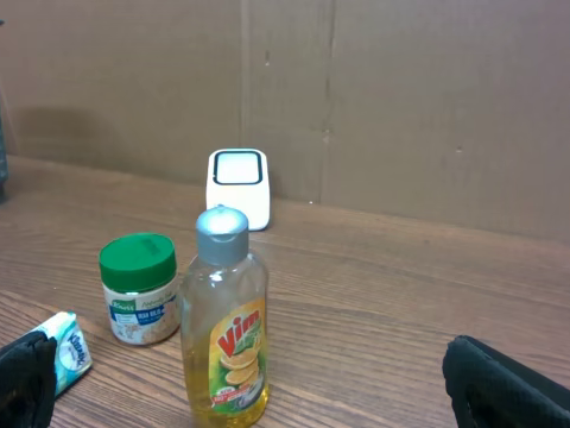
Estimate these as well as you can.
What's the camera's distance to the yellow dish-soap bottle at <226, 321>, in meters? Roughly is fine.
0.23 m
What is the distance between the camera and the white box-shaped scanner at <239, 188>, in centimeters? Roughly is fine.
54 cm
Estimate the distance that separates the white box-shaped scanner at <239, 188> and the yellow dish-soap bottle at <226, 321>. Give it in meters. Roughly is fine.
0.33 m
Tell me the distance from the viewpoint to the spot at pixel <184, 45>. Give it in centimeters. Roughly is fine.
64 cm
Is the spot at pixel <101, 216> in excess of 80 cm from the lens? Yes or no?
No
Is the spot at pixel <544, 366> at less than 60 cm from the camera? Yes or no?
Yes
